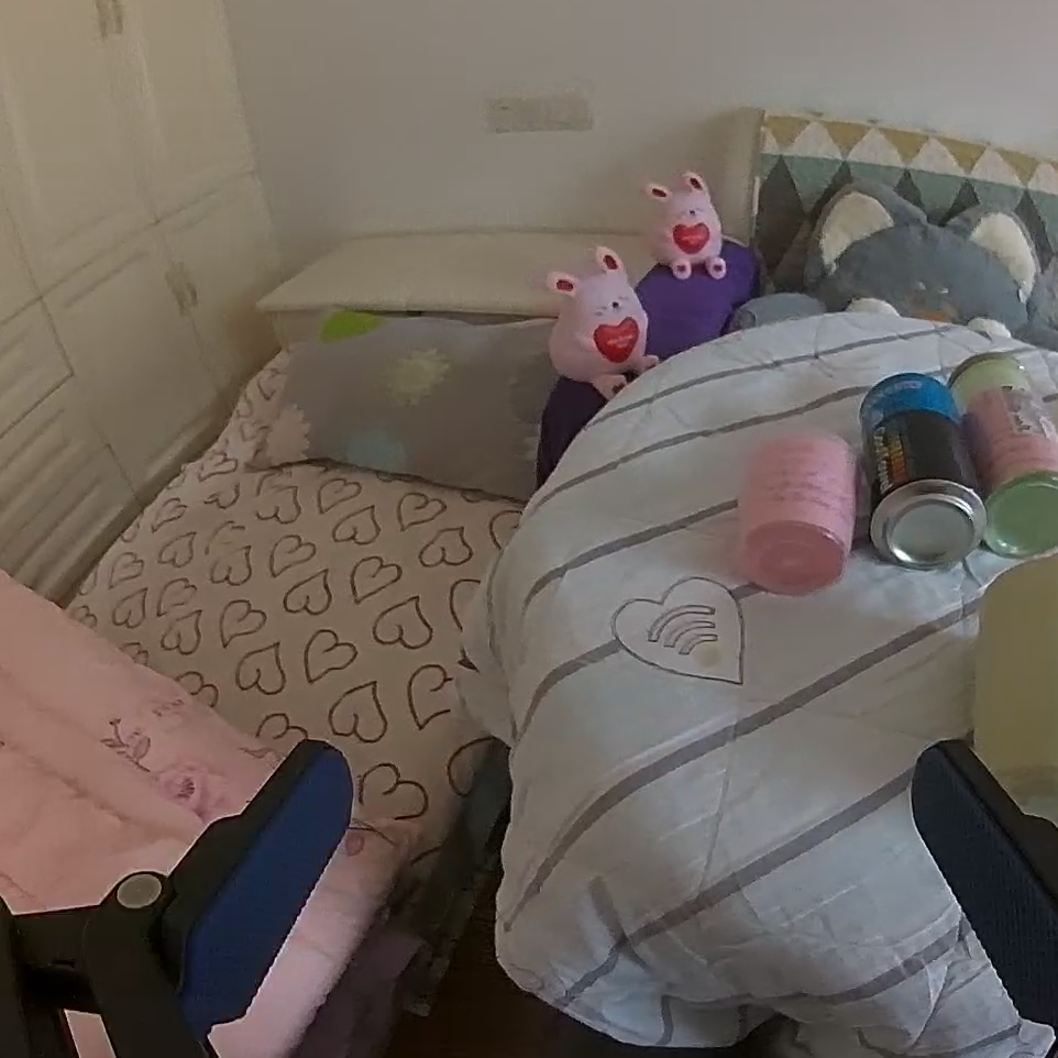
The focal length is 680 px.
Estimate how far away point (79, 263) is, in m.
1.11
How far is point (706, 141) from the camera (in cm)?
119.6
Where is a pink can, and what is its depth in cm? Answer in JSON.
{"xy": [797, 495], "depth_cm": 31.9}
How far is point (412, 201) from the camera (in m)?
1.51
